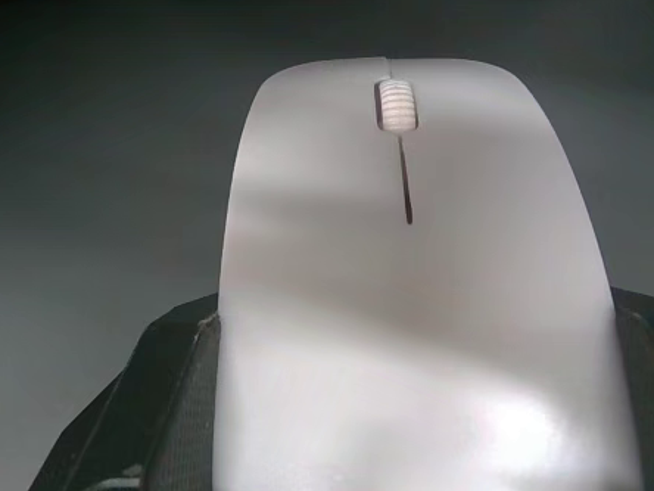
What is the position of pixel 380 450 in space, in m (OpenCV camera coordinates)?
(0.007, 0.026, 0.074)

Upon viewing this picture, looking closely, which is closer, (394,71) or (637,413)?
(637,413)

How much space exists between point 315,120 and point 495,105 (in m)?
0.033

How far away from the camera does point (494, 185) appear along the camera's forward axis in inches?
3.67

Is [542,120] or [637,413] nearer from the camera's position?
[637,413]

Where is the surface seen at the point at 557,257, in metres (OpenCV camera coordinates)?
(0.035, 0.002, 0.085)

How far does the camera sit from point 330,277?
0.278 ft

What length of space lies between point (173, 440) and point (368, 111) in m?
0.066

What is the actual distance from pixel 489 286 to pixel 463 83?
4.6 cm

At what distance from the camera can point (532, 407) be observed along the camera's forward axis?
7.5 cm

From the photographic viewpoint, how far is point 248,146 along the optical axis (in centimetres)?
10.0

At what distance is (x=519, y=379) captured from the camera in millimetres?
76

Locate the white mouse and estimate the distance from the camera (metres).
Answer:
(408, 325), 0.081 metres

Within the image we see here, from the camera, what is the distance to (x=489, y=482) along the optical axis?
71 millimetres

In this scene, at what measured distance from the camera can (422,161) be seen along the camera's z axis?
0.097 metres

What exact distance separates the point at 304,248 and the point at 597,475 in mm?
50

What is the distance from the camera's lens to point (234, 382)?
0.078 m

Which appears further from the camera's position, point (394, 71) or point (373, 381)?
point (394, 71)
